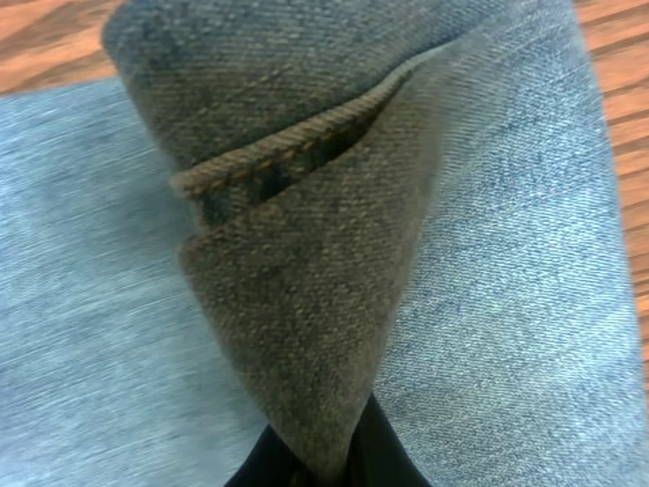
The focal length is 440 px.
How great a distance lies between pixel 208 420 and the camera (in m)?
0.140

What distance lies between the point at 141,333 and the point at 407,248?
0.083m

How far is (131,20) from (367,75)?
0.062 m

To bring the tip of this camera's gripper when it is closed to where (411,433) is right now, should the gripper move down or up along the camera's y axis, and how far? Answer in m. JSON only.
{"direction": "down", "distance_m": 0.027}

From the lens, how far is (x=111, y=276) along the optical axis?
0.423ft

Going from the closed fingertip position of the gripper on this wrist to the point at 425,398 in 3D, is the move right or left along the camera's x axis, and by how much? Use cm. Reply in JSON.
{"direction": "right", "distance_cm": 3.2}

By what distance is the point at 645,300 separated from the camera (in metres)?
0.143

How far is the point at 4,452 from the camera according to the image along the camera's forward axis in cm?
13.7

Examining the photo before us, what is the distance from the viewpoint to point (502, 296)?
13.5cm

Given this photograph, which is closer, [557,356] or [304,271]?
[304,271]

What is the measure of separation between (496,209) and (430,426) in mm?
73

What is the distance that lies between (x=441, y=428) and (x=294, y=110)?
0.358 feet

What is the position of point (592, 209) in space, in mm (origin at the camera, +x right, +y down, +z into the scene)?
(82, -11, 133)

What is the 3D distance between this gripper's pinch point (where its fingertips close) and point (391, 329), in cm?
4.2

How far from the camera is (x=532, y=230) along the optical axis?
132mm

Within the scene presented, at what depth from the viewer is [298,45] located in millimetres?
116

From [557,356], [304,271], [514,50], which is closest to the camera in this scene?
[304,271]

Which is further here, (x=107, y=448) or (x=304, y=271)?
(x=107, y=448)

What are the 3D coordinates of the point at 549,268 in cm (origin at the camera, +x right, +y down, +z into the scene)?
(7.0, 0.8, 13.5)

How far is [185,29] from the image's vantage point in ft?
0.364

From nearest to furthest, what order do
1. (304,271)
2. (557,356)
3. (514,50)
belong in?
(304,271) < (514,50) < (557,356)

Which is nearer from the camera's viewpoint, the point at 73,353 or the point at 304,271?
the point at 304,271

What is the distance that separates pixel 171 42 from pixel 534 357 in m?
0.142

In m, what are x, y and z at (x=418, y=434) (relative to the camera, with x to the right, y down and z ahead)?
(0.031, 0.062, 0.142)

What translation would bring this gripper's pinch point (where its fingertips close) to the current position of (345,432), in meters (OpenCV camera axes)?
(0.003, -0.004, -0.025)

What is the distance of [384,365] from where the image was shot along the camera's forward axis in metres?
0.138

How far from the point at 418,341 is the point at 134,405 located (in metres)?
0.091
